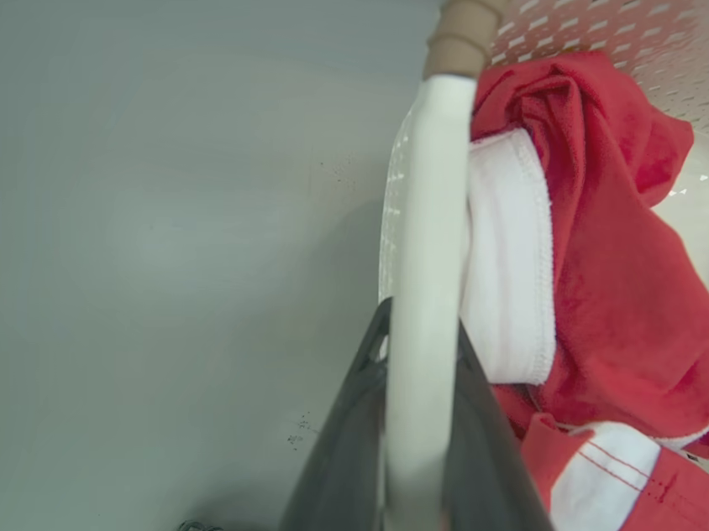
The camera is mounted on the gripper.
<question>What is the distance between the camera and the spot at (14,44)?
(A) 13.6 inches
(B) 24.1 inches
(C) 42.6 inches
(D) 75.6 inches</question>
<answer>(A)</answer>
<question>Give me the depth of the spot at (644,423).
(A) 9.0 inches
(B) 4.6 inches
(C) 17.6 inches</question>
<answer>(B)</answer>
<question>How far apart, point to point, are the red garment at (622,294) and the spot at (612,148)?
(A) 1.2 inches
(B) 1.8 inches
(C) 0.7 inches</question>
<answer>(B)</answer>
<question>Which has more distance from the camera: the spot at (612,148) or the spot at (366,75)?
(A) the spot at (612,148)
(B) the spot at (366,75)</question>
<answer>(B)</answer>
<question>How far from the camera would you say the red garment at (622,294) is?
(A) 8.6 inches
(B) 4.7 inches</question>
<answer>(B)</answer>
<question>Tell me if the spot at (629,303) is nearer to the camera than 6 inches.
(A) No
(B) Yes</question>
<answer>(B)</answer>
